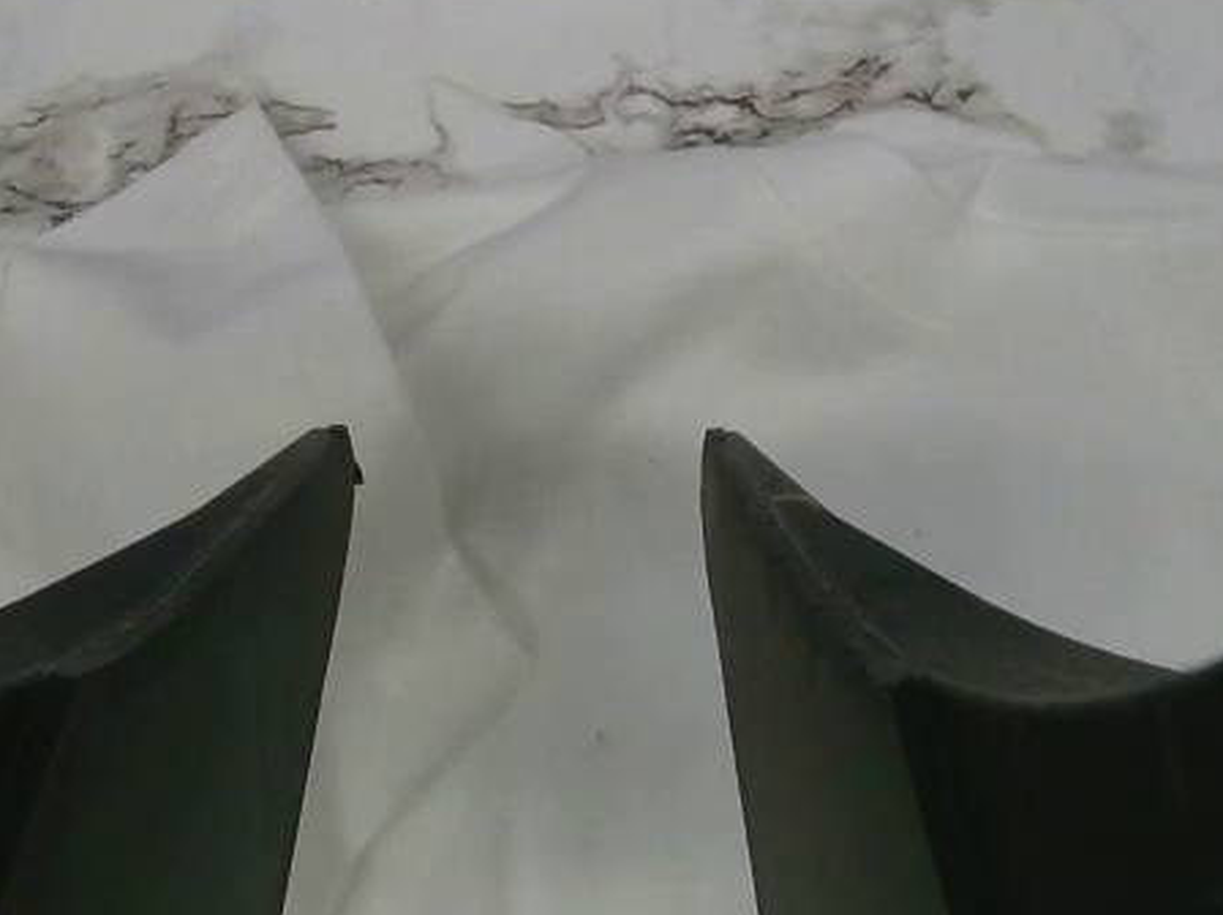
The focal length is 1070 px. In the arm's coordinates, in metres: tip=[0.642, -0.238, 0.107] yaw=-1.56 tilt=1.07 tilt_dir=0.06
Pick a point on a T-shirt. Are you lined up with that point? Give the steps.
T-shirt: pixel (1126, 398)
Going straight down, the gripper lands at: (567, 483)
Gap right in the picture ~ 0.114 m
Gap up in the picture ~ 0.016 m
Picture right, in the arm's axes = (cos(yaw), sin(yaw)) = (cos(-1.56), sin(-1.56)) = (0.011, -1.000)
Picture up, in the arm's axes = (-sin(yaw), cos(yaw)) = (1.000, 0.011)
Move = gap right * picture right + gap up * picture up = 0.114 * (0.011, -1.000) + 0.016 * (1.000, 0.011) = (0.017, -0.114) m
Target = tip + move = (0.642, -0.238) + (0.017, -0.114) = (0.659, -0.352) m
Distance to move = sqrt(0.017**2 + (-0.114)**2) = 0.115 m
Lined up (within 0.02 m)? 0.115 >= 0.02, so no
